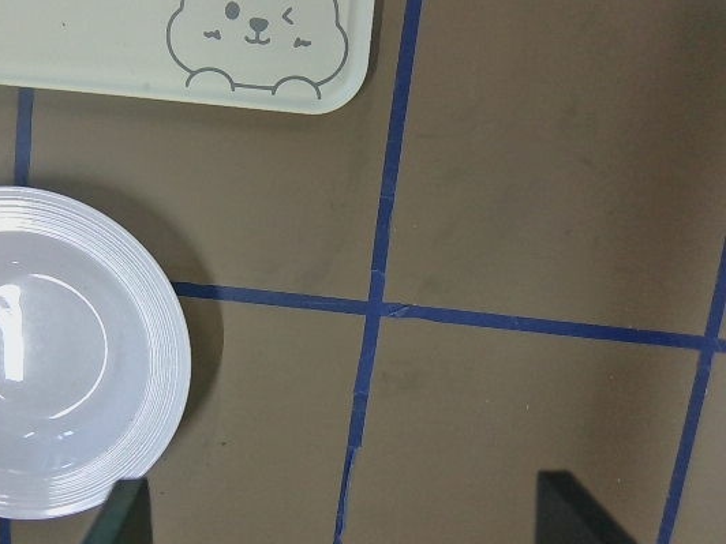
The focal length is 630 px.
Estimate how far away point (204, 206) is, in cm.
42.5
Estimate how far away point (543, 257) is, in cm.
43.1
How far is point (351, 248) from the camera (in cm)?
43.0
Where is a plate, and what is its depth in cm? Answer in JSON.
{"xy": [21, 341], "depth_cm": 43.3}
